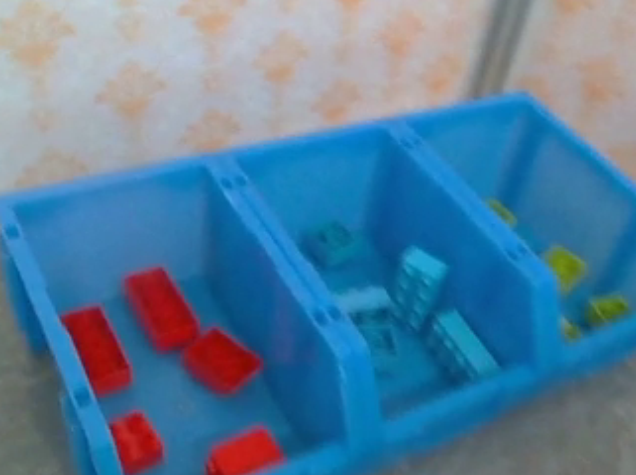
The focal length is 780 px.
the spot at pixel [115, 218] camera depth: 55.4 cm.
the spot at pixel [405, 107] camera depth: 86.6 cm.
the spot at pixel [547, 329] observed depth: 52.6 cm.
